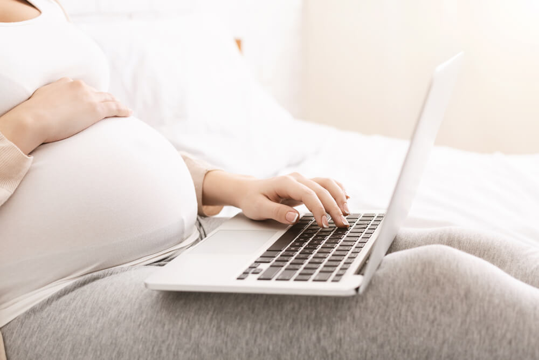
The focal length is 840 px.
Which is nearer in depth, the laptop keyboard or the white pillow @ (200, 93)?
laptop keyboard
